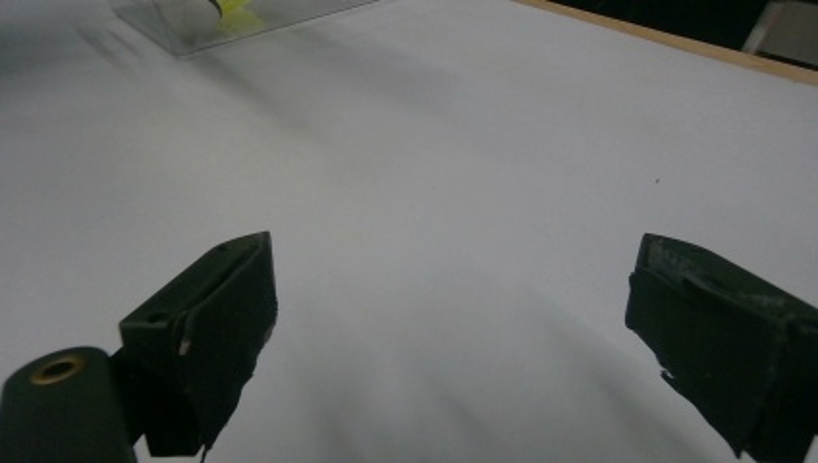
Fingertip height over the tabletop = 0.055 m.
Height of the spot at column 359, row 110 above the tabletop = 0.000 m.
